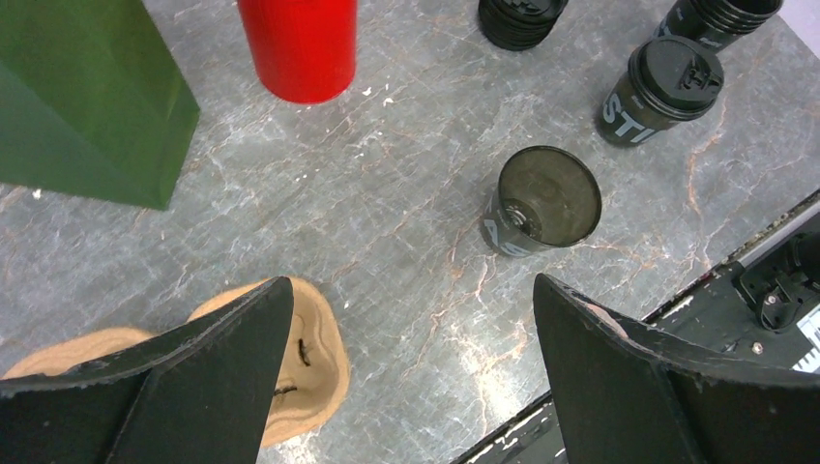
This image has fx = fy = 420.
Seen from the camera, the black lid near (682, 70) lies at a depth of 15.4 in.
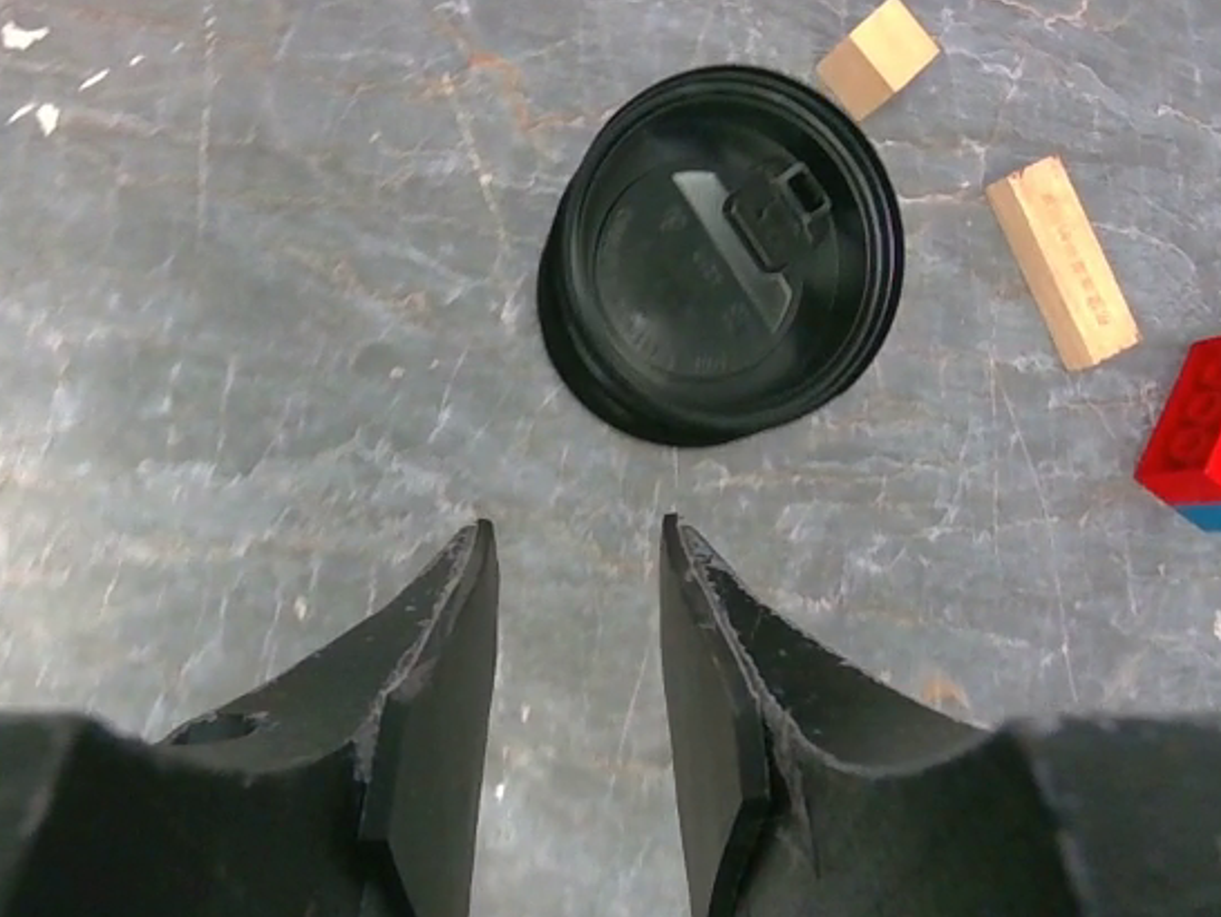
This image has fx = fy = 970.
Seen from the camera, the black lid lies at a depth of 10.2 in.
